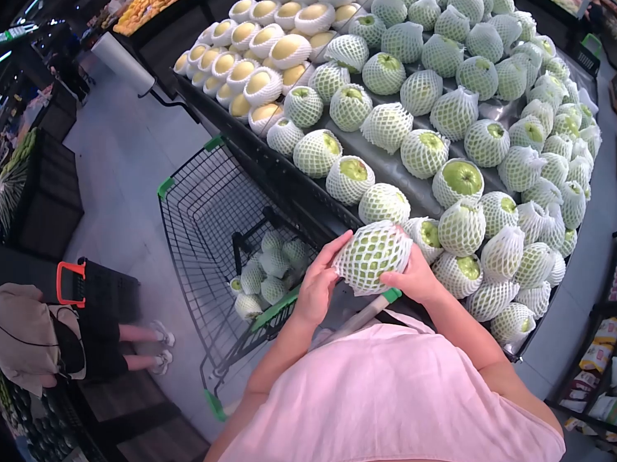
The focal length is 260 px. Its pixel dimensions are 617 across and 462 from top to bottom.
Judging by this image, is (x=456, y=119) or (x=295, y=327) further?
(x=456, y=119)

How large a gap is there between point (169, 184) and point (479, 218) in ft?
3.414

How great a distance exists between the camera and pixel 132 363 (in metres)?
1.055

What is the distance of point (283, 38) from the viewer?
20.18 inches

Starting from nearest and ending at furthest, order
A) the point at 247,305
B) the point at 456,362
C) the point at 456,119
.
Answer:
the point at 456,362, the point at 456,119, the point at 247,305

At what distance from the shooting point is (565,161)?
343 millimetres

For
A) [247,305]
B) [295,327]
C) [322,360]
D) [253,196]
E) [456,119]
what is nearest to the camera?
[322,360]

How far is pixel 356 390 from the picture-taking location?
23.9cm

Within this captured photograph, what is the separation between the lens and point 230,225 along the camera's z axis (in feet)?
3.706

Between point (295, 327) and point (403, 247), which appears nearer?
point (403, 247)

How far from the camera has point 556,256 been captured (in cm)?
33.6

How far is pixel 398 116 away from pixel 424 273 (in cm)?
31.5

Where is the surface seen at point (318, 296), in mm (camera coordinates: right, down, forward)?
(13, 87, 333)

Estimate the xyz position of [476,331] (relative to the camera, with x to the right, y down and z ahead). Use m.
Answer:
(0.266, 0.167, 0.323)

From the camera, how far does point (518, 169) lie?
0.349 metres

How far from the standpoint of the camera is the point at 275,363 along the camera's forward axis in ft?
1.210

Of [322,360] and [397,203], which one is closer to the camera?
[322,360]

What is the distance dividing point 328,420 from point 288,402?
59 mm

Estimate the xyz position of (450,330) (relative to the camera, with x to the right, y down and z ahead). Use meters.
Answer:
(0.216, 0.158, 0.328)

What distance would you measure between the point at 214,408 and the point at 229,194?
91.2cm

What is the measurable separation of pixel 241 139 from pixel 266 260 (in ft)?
1.464

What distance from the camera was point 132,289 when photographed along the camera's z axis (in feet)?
4.862

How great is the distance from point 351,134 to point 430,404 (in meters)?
0.552
